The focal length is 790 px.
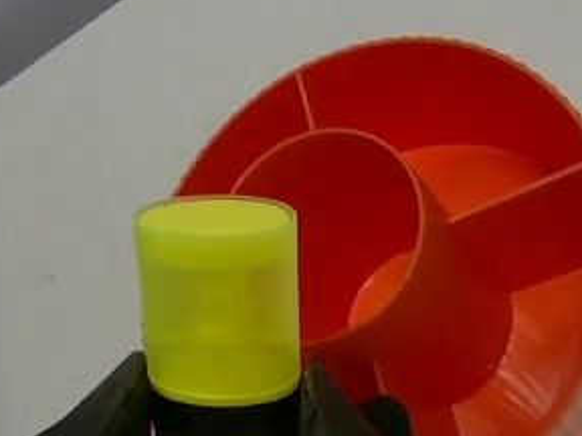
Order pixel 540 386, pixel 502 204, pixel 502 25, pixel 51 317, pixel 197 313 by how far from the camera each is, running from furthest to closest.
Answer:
pixel 51 317, pixel 502 25, pixel 540 386, pixel 502 204, pixel 197 313

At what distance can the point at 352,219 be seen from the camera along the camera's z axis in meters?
0.250

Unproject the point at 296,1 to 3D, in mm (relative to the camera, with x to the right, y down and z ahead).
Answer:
(2, -110, 416)

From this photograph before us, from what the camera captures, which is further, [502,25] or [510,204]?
[502,25]

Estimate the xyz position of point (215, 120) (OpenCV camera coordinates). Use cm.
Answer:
(-3.9, -5.0, 41.1)

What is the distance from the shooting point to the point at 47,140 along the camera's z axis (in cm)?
47.0

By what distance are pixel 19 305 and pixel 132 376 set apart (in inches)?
12.76

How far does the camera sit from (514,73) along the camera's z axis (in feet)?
0.767

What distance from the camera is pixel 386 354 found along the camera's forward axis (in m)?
0.210

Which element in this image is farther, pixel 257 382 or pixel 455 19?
pixel 455 19

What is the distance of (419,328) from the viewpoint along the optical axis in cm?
21.0

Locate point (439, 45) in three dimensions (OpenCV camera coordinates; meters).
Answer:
(0.044, -0.051, 0.244)

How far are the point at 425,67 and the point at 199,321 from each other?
15.4 cm

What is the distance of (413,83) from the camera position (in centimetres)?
25.8

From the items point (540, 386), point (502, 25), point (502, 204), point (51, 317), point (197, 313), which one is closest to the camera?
point (197, 313)

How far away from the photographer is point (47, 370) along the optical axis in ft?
1.316

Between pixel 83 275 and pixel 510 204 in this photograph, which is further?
pixel 83 275

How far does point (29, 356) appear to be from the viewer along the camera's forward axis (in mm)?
411

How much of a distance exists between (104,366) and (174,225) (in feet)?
0.928

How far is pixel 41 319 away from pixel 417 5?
249mm

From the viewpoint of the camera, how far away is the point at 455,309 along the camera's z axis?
0.729 ft

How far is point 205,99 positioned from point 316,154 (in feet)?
0.673

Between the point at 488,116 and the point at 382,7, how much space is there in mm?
152
